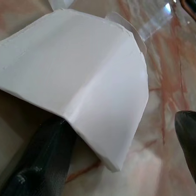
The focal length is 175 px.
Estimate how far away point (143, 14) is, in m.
0.259
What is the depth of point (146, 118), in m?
0.160
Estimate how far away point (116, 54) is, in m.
0.114
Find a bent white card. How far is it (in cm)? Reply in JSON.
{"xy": [82, 82], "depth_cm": 9.0}
